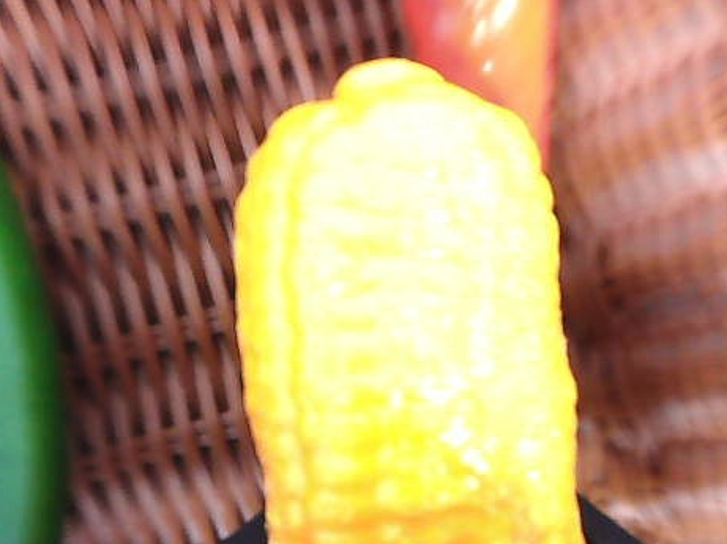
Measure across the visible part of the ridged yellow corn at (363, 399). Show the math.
Physical size ~ 4.0 cm
Edges: (248, 412), (572, 377)
Size in pixels = sqrt((572 - 248)**2 + (412 - 377)**2) = 326 px
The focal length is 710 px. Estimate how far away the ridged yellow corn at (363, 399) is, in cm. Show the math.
Distance from the camera = focal length * physical size / size in pixels = 710 * 4.0 / 326 = 8.7 cm
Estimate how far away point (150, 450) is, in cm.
13.8
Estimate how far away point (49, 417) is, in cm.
12.4
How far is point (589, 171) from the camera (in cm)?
13.2
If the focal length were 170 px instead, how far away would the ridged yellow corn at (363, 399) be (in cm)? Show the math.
Distance from the camera = focal length * physical size / size in pixels = 170 * 4.0 / 326 = 2.1 cm
